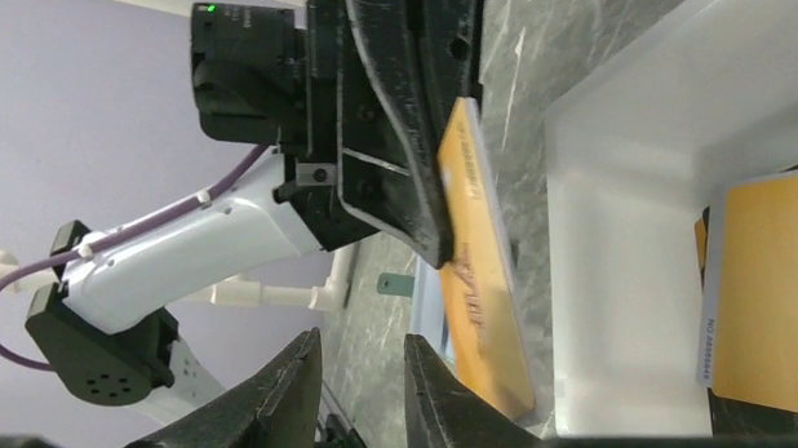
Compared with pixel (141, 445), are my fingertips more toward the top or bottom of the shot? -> top
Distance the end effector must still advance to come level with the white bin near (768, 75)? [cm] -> 10.4 centimeters
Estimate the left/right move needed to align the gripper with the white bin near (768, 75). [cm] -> 14.6 centimeters to the right
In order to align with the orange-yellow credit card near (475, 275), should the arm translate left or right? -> right
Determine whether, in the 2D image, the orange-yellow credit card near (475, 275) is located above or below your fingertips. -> above
